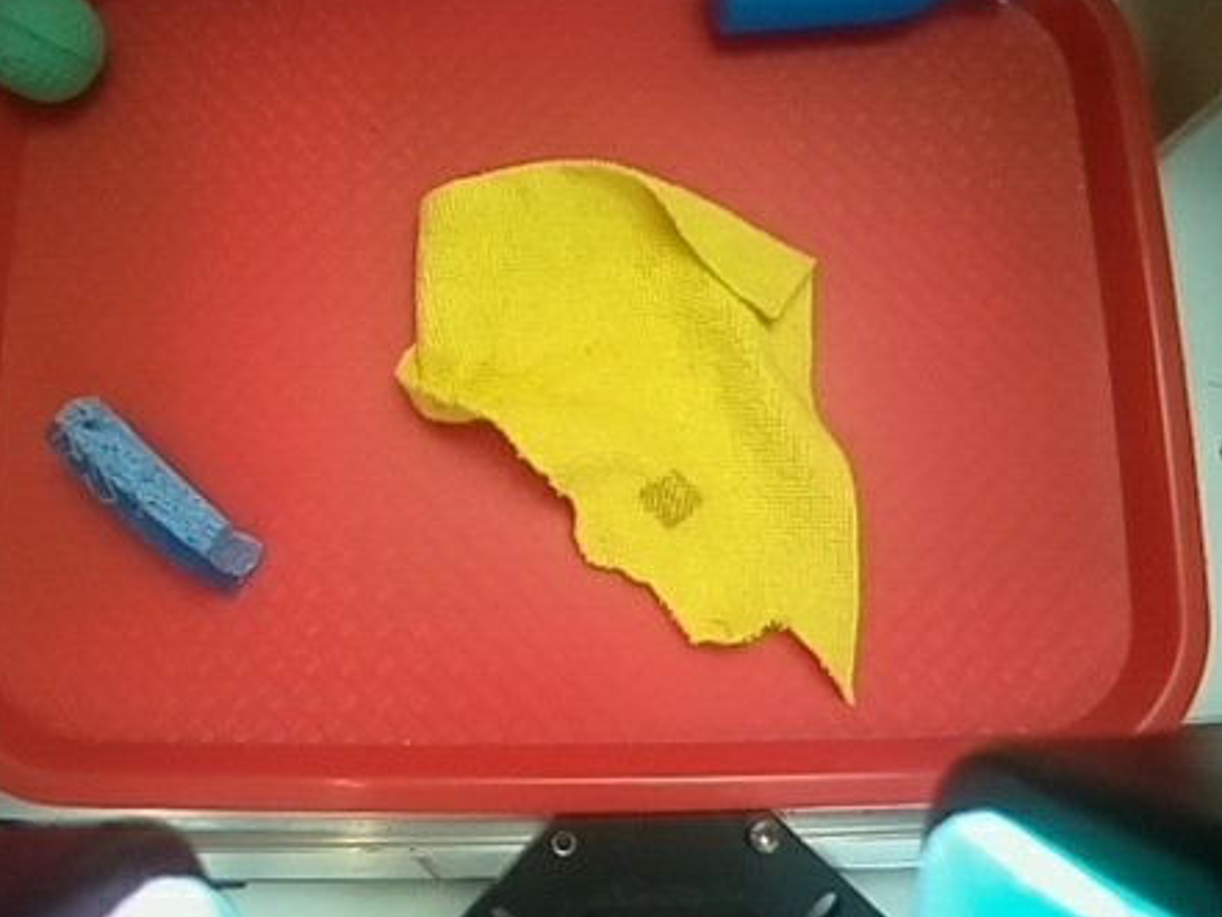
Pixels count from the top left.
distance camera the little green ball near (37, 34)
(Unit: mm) 282 millimeters.
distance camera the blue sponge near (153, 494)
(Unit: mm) 264 millimeters.
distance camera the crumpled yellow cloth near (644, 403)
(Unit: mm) 284 millimeters.
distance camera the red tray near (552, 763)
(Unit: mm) 274 millimeters.
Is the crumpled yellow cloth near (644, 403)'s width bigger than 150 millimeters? No.
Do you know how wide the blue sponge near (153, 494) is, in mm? 21 millimeters.
